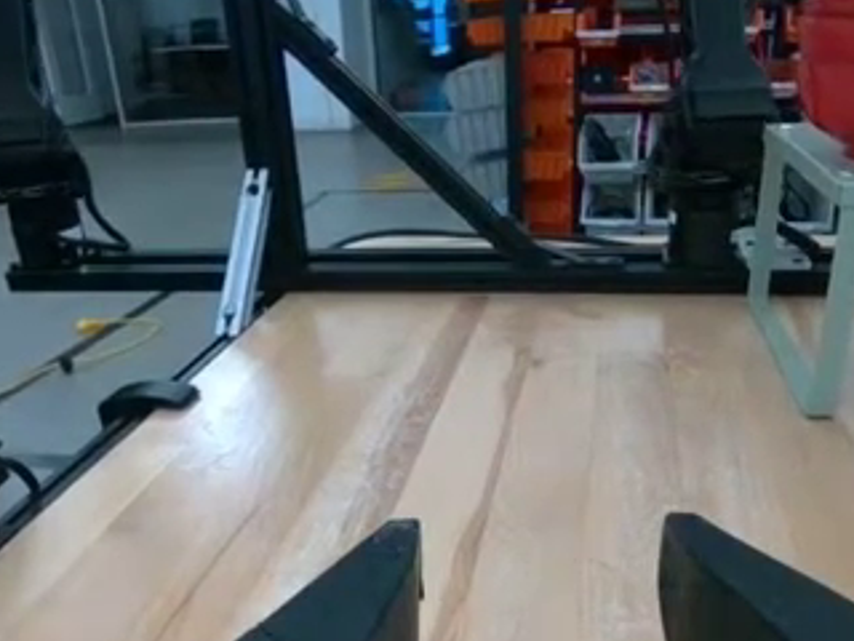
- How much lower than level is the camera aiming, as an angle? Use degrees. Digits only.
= 19
